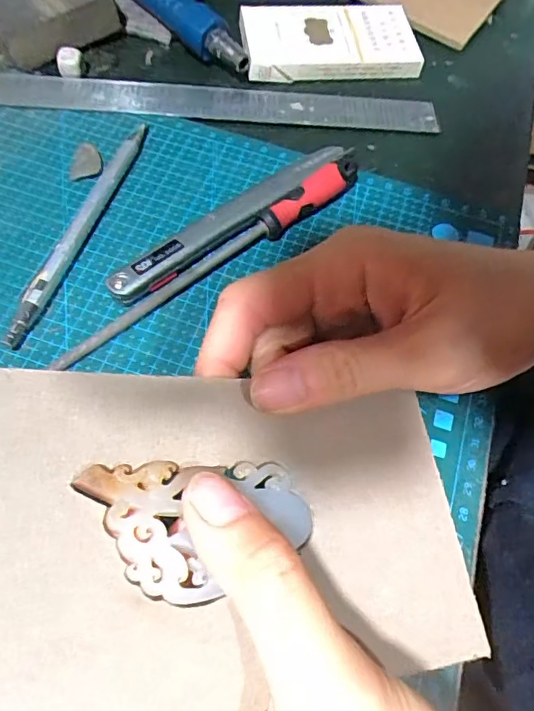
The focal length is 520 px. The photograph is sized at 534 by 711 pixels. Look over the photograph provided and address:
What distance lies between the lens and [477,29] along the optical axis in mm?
341

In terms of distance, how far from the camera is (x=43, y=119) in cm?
28.4

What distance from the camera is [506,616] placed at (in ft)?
0.829

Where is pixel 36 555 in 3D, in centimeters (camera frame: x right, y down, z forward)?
(-5.3, 4.6, 12.0)

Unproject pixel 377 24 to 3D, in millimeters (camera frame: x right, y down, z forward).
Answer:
(70, -209, 327)

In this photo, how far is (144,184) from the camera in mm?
266

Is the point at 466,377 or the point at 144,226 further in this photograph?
the point at 144,226

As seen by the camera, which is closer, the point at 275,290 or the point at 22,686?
the point at 22,686

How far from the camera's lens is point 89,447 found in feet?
0.446

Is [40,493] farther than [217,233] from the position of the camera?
No

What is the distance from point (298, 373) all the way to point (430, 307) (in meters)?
0.047

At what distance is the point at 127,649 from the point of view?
12.0 cm

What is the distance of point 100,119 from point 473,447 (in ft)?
0.837

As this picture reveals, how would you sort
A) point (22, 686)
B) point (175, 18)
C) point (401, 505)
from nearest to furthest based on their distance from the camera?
1. point (22, 686)
2. point (401, 505)
3. point (175, 18)

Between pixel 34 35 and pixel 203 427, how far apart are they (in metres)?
0.275

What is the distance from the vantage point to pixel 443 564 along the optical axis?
164 millimetres

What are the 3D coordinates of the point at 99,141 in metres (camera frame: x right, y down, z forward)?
(-0.091, -0.115, 0.279)

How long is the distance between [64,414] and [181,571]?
0.166 ft

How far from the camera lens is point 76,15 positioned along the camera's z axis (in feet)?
0.973

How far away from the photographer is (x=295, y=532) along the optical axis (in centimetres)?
14.9

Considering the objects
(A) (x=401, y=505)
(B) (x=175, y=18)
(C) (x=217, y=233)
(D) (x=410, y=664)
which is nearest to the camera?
(D) (x=410, y=664)

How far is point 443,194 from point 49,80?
0.233 metres

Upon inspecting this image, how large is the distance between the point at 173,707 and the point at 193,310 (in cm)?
15.3
